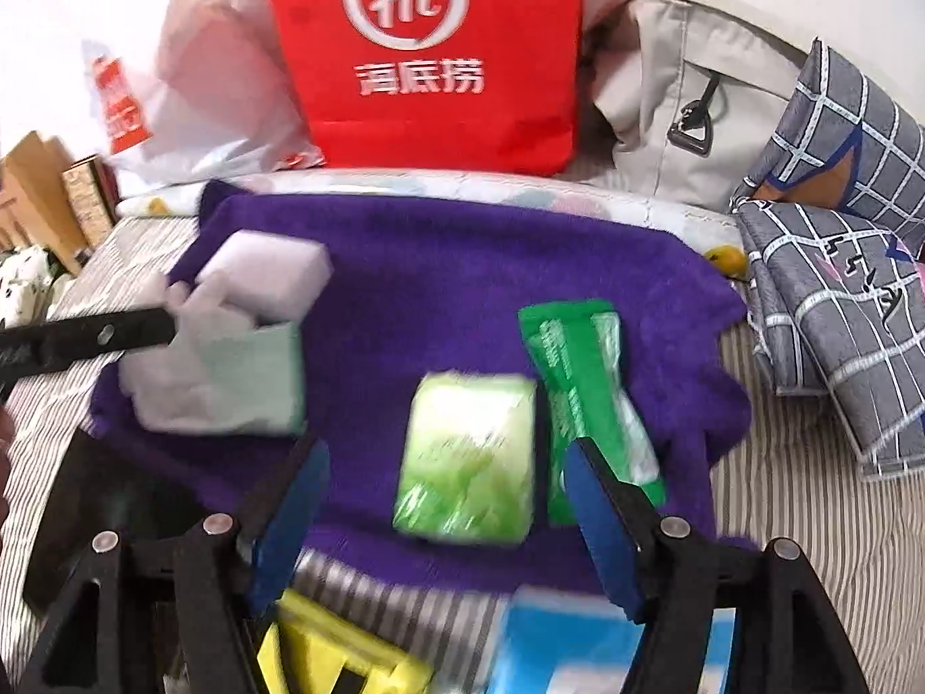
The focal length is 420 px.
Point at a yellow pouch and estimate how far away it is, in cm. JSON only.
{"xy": [320, 675], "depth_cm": 12.2}
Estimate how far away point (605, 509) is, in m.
0.082
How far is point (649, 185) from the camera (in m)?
0.280
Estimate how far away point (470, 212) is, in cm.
25.2
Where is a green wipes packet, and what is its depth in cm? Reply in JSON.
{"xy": [466, 487], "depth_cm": 16.2}
